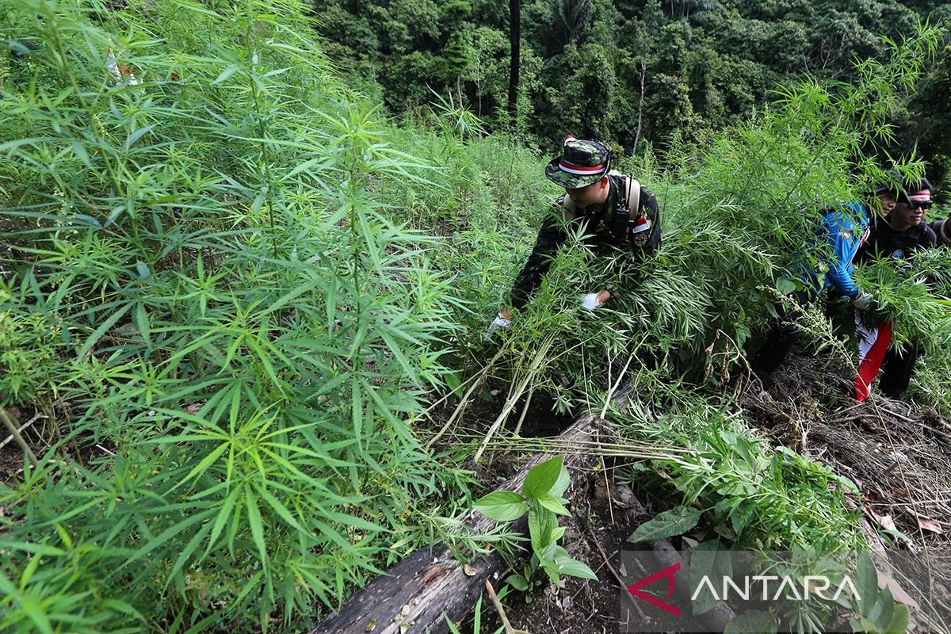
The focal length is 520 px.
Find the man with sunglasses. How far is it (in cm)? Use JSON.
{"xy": [897, 246], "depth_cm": 315.3}
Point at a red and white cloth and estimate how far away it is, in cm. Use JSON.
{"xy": [870, 353], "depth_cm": 294.7}
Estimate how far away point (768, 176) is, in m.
2.64
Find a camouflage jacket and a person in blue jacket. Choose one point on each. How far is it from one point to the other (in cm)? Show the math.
Camouflage jacket: pixel (596, 234), depth ≈ 265.2 cm
Person in blue jacket: pixel (823, 274), depth ≈ 267.0 cm
Offset across the image ≈ 117.8 cm
Depth offset = 267.0 - 265.2 = 1.8 cm
Total distance = √(offset across the image² + depth offset²) = √(117.8² + 1.8²) = 117.8 cm
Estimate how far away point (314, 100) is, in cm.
222.7
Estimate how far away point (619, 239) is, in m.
2.60
